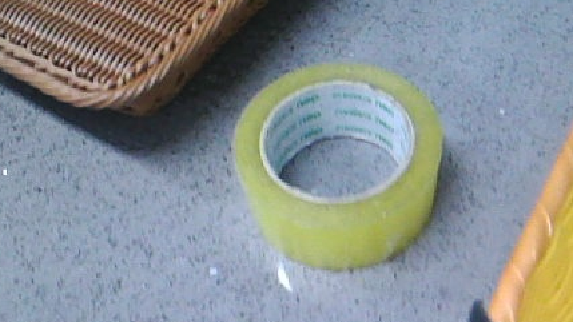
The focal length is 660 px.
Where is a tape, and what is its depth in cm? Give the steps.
Pixel: (326, 100)
Edges: (338, 64), (338, 269)
Size in the image = 269 - 64 = 205 px
Real size ~ 11.6 cm
Depth = focal length * real size / size in the image = 660 * 11.6 / 205 = 37.3 cm
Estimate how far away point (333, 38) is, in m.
0.454
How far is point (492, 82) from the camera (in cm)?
42.3
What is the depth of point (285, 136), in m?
0.382
